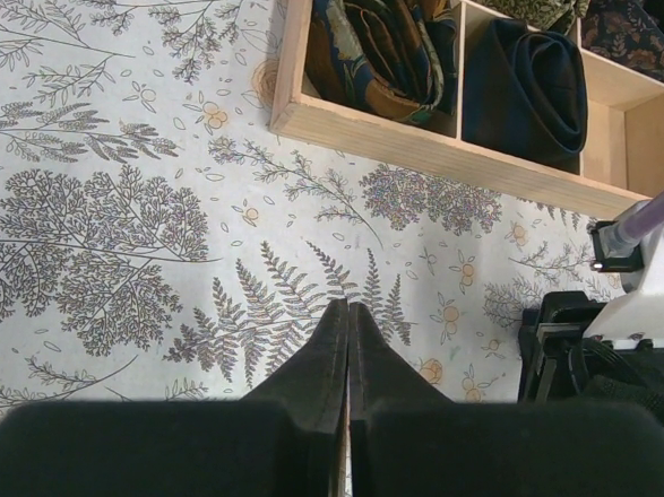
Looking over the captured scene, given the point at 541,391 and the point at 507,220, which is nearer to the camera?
the point at 541,391

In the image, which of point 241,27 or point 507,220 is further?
point 507,220

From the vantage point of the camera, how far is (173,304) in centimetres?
28.3

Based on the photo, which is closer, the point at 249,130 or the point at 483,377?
the point at 249,130

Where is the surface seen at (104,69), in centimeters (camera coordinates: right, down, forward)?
(-13.4, -10.6, 29.3)

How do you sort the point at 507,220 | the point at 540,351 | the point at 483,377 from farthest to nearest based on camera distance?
1. the point at 507,220
2. the point at 483,377
3. the point at 540,351

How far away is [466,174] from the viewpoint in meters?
0.35

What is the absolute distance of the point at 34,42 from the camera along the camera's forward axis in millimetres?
282

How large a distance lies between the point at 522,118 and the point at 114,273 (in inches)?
10.69

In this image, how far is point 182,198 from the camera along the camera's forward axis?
0.968 feet

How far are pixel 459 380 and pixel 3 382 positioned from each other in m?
0.27

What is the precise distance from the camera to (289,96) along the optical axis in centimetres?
28.3

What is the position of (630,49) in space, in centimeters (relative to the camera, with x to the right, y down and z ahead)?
(24.4, -16.4, 38.2)

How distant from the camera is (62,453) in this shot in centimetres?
3.2

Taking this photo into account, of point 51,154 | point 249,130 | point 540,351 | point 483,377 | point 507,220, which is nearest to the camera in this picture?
point 540,351

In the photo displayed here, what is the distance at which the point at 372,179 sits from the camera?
0.34 metres

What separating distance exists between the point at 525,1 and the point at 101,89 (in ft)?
0.98

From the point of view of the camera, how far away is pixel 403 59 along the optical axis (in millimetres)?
305

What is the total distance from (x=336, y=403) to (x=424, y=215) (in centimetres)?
28.8

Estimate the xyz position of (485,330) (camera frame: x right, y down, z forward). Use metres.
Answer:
(0.114, 0.061, 0.353)

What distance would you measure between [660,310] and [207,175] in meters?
0.25

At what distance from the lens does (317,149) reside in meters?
0.33

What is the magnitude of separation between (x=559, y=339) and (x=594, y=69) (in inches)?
10.35
